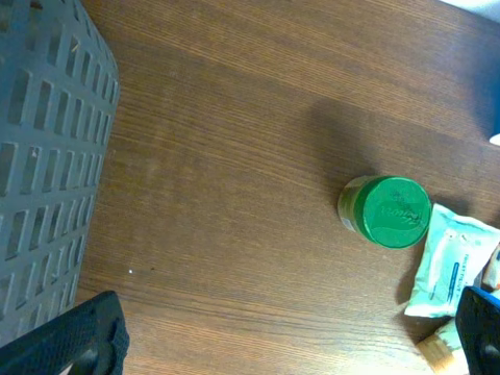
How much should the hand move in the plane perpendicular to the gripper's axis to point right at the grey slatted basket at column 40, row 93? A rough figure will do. I'd say 5 in to the left and 1 in up.
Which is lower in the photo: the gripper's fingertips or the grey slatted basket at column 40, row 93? The gripper's fingertips are lower in the photo.
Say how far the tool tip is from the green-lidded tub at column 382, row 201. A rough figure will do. Close to 9 in.
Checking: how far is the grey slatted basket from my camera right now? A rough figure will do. That's 7 in.
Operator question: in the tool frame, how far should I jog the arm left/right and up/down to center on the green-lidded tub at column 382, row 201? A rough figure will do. In the gripper's own frame, pointing the fingers straight at the green-lidded tub at column 382, row 201 calls for a shift of 3 in to the right and 3 in down.
